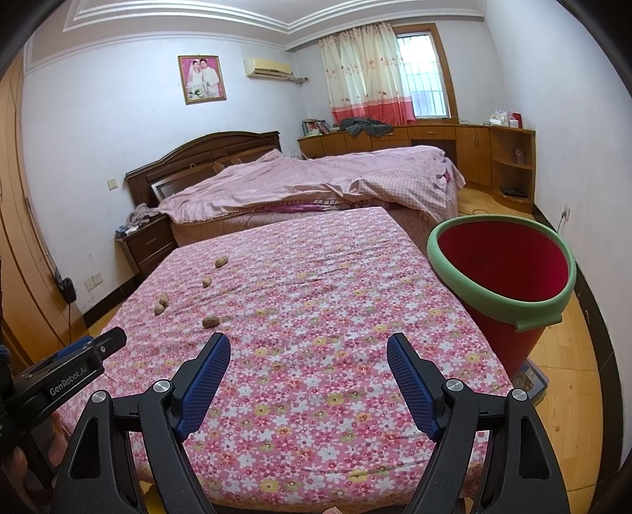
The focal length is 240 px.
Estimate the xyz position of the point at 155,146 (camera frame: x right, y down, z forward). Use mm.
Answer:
(-1443, -1157, 1717)

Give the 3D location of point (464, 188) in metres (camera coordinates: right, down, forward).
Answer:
(1.859, -0.993, 2.407)

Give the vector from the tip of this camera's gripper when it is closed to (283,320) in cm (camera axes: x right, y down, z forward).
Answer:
(-3.2, 2.0, 14.7)

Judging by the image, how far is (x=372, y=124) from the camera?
2766 mm

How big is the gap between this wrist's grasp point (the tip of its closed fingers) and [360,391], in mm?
86

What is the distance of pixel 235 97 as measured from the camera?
2.32 meters

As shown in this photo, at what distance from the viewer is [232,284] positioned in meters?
0.37

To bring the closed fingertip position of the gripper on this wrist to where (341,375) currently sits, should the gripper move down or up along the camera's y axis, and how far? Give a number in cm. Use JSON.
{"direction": "down", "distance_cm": 5.3}

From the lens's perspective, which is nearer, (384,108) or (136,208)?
(136,208)

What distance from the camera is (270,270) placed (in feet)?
1.27

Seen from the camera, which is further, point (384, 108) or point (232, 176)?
point (384, 108)

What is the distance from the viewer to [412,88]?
8.217 feet

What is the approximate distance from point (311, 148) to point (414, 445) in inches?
149.85

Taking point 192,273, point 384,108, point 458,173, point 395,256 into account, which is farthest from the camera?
point 384,108

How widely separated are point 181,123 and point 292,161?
4.250 ft

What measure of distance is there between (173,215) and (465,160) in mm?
3081

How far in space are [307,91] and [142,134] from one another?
9.066 ft

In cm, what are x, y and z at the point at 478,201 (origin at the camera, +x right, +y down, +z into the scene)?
(173.2, -71.6, 202.4)

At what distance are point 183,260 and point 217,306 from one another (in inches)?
10.63

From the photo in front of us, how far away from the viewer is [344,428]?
0.495 feet

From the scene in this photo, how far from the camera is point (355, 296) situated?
288 millimetres

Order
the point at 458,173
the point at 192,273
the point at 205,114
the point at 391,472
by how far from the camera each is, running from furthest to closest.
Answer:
1. the point at 205,114
2. the point at 458,173
3. the point at 192,273
4. the point at 391,472

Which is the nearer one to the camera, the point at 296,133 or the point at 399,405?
the point at 399,405

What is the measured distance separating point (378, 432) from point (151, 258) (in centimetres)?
194.2

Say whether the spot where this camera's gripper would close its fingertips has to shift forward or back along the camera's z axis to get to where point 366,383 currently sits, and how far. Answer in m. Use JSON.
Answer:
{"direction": "forward", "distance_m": 0.054}

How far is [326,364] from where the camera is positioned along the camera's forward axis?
0.690 ft

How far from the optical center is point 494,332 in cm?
22.4
